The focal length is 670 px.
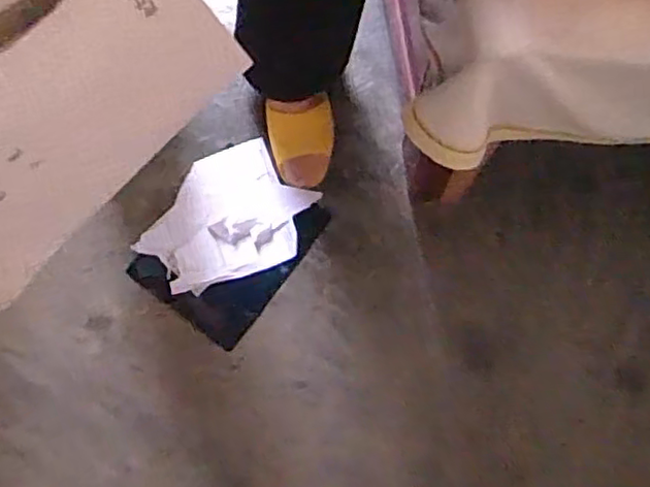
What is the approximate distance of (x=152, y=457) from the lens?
91.3 centimetres

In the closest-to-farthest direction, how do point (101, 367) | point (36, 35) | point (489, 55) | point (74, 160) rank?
point (36, 35) < point (74, 160) < point (489, 55) < point (101, 367)

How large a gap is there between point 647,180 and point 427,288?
353 millimetres

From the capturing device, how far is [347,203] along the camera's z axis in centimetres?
96.2

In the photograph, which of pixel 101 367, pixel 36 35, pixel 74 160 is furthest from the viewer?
pixel 101 367

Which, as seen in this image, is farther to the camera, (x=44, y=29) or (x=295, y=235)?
(x=295, y=235)

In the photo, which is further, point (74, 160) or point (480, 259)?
point (480, 259)

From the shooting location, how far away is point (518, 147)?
0.984 meters

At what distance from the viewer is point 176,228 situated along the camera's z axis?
0.962 meters

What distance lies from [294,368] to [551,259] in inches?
15.83

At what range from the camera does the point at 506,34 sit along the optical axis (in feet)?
1.781

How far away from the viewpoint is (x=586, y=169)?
0.977 metres

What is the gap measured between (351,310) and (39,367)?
1.448ft

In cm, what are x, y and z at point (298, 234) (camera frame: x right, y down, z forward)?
(-3.8, -1.3, 95.5)

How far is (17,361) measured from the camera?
931 mm

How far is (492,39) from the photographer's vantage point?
54.4 cm

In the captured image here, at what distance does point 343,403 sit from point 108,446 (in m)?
0.325

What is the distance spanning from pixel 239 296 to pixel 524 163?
458 mm

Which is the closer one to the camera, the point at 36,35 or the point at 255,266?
the point at 36,35

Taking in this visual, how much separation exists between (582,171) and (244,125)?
501 millimetres

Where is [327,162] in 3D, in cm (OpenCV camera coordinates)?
(0.4, -11.7, 96.3)

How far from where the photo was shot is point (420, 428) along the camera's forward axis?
2.987 feet

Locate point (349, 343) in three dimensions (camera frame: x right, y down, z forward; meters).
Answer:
(0.034, 0.139, 0.932)
